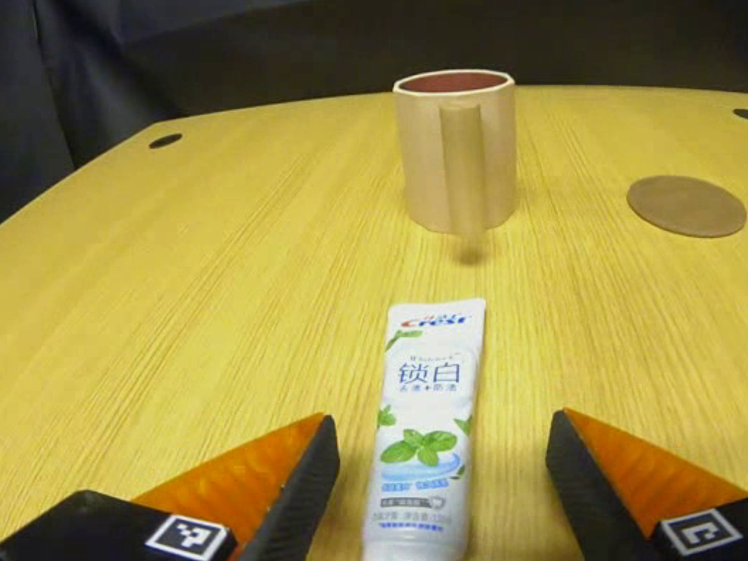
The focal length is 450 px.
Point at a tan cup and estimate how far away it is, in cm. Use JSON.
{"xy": [458, 131], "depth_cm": 24.0}
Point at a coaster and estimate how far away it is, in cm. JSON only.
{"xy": [684, 206], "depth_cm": 31.0}
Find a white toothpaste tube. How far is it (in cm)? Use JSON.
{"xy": [414, 531], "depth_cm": 11.3}
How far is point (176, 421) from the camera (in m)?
0.167
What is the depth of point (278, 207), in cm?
35.0
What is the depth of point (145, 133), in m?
0.637
